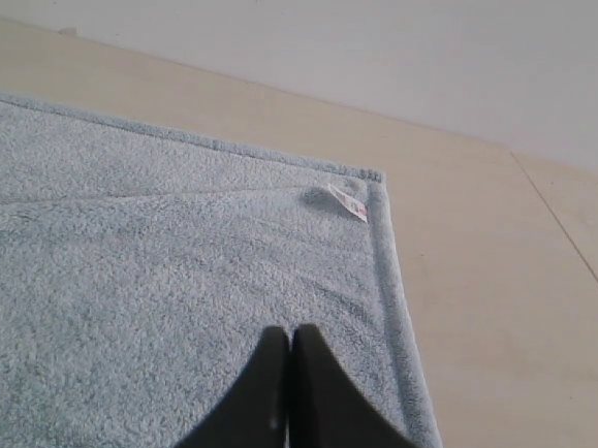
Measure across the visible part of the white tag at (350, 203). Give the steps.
Physical span ≈ 4.5 cm
Endpoints: (328, 188), (366, 214)
Span in the image = sqrt((366 - 328)^2 + (214 - 188)^2) = 46 px
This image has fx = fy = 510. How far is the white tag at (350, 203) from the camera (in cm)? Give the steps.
Depth = focal length * physical span / span in the image = 510 * 4.5 / 46 = 49.9 cm
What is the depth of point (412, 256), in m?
0.445
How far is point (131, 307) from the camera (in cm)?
32.2
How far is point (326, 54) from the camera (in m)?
0.620
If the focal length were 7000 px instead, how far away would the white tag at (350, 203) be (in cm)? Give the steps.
Depth = focal length * physical span / span in the image = 7000 * 4.5 / 46 = 684.8 cm
